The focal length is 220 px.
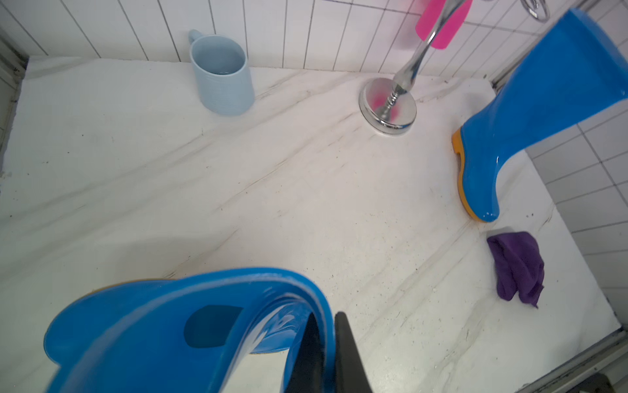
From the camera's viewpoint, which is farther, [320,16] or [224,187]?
[320,16]

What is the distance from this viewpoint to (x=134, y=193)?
0.34 metres

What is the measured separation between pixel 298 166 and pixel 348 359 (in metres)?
0.38

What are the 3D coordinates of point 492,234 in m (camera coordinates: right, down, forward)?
(0.387, 0.080, 0.496)

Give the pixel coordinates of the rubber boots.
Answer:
(135, 333)

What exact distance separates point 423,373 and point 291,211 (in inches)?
13.11

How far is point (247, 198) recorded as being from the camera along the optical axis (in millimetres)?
384

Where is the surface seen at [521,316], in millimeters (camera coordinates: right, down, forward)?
(404, 227, 443)

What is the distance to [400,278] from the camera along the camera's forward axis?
407 millimetres

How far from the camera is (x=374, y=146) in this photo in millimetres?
497

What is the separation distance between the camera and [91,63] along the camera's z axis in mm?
393

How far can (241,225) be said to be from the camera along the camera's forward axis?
36.6 cm

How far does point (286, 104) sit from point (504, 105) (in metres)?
0.44

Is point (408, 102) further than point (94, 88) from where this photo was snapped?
Yes

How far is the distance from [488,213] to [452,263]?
12.9 cm

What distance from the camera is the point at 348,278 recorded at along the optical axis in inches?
15.04

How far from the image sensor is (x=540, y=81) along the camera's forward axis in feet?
1.26

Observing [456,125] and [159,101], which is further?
[456,125]
